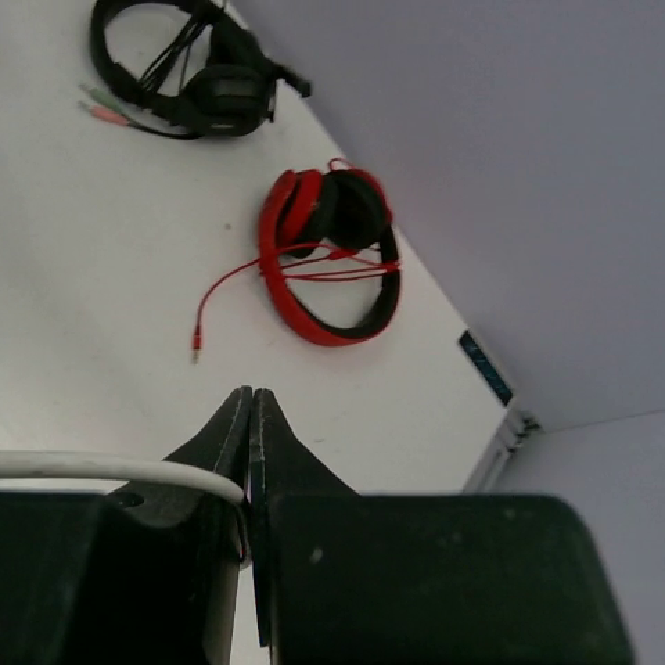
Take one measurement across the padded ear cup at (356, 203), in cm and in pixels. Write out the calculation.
Real size ≈ 8.1 cm
Edge pixels: (355, 174), (359, 250)
Size in pixels = √((359 - 355)² + (250 - 174)²) = 76 px
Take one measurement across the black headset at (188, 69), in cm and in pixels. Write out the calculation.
Real size ≈ 19.2 cm
Edge pixels: (97, 69), (288, 69)
Size in pixels = 288 - 97 = 191 px
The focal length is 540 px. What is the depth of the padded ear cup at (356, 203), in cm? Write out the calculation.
Depth = focal length · real size / size in pixels = 540 · 8.1 / 76 = 57.6 cm
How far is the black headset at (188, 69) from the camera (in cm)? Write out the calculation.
Depth = focal length · real size / size in pixels = 540 · 19.2 / 191 = 54.3 cm
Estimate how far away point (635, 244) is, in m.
0.537
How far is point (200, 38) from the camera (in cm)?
60.8
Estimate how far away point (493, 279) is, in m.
0.656
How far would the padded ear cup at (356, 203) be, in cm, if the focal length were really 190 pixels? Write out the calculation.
Depth = focal length · real size / size in pixels = 190 · 8.1 / 76 = 20.2 cm
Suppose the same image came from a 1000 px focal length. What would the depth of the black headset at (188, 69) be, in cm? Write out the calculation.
Depth = focal length · real size / size in pixels = 1000 · 19.2 / 191 = 100.5 cm
